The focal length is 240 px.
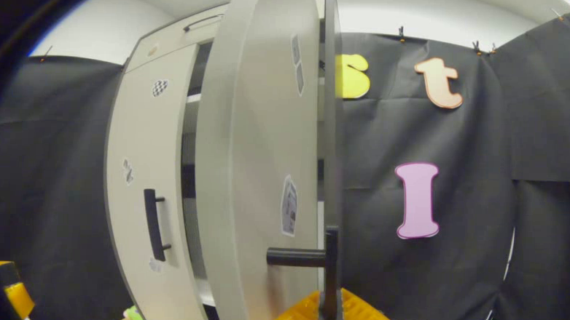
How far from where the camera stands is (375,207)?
0.80 m

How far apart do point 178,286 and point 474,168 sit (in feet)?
3.48

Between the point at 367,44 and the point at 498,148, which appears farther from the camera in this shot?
the point at 367,44

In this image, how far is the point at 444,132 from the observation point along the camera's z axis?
0.76 meters

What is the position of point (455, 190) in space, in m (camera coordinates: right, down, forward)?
(0.649, 0.106, 0.721)

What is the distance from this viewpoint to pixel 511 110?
2.086 feet

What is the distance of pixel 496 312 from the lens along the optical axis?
503 mm

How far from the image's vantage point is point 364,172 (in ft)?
2.71

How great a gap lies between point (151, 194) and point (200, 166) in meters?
0.34

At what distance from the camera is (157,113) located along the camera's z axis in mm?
425

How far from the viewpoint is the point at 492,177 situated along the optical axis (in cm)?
67.2

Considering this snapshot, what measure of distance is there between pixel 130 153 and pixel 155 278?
0.31m

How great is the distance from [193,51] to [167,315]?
0.67 m

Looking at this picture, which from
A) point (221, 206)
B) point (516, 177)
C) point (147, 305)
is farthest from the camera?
point (516, 177)

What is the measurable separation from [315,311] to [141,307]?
0.62 metres

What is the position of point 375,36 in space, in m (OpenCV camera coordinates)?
(0.381, -0.698, 0.915)

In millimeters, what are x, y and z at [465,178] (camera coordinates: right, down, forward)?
(694, 50, 713)

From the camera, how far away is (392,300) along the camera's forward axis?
722 mm

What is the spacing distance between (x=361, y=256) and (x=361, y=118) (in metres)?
0.61

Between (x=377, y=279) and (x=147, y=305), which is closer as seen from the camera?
(x=147, y=305)

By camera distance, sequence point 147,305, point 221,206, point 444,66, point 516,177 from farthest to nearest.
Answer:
point 444,66 → point 516,177 → point 147,305 → point 221,206

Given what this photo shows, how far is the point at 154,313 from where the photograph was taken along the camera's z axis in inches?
16.03

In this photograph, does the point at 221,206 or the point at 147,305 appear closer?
the point at 221,206
